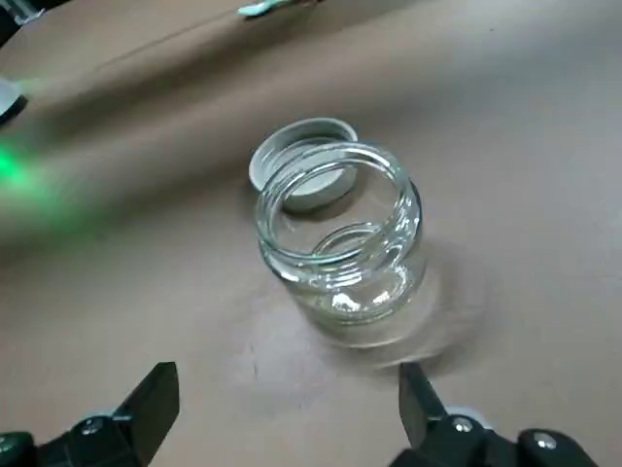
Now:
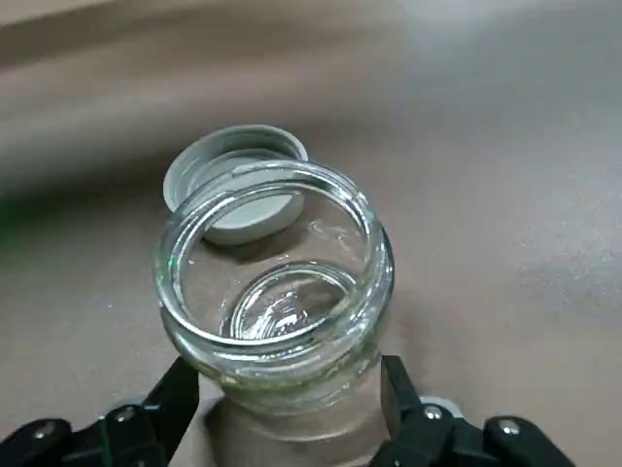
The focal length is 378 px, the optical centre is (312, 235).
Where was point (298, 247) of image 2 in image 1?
[355, 211]
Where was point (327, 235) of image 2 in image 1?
[375, 201]
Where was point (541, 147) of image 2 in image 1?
[571, 111]
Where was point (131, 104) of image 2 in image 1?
[217, 112]
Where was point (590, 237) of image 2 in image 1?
[610, 184]
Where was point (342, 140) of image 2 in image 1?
[390, 123]
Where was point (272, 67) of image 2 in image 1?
[329, 68]
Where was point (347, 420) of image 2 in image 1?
[396, 331]
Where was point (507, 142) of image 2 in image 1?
[538, 110]
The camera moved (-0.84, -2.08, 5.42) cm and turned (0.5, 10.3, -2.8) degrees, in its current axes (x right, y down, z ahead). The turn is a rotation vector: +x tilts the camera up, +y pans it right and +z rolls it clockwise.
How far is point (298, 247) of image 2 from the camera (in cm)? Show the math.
In image 1: (355, 211)
Lens distortion: small
Without the rotation = (355, 211) rotated by (-0.5, -10.3, 2.8) degrees = (288, 215)
Disparity in y = 215 - 247 = -32 px
Pixels from centre = 215 - 235 = -20 px
Depth = (focal length * move down - pixels from centre * move ahead) / disparity = (378 * (-2.08) - (-20) * 5.42) / (-32) = (-786.24 - (-108.4)) / (-32) = -677.84 / (-32) = 21.2 cm
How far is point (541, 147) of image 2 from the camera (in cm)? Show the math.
In image 1: (571, 111)
Lens distortion: small
Without the rotation = (571, 111) rotated by (-0.5, -10.3, 2.8) degrees = (486, 136)
Disparity in x = 486 - 541 = -55 px
Pixels from centre = 486 - 312 = 174 px
Depth = (focal length * move right - pixels from centre * move ahead) / disparity = (378 * (-0.84) - 174 * 5.42) / (-55) = (-317.52 - 943.08) / (-55) = -1260.6 / (-55) = 22.9 cm
